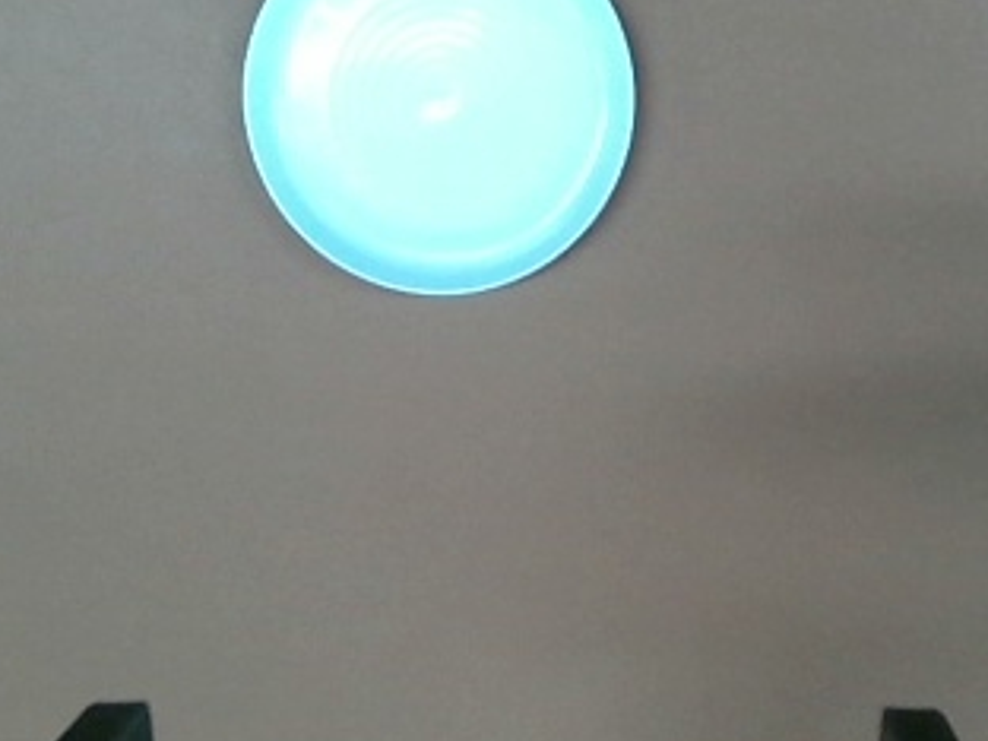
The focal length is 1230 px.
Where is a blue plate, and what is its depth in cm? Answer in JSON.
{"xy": [441, 96], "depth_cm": 59.4}
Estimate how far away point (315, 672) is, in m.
0.648
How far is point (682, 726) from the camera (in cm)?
64.9
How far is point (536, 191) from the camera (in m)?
0.600
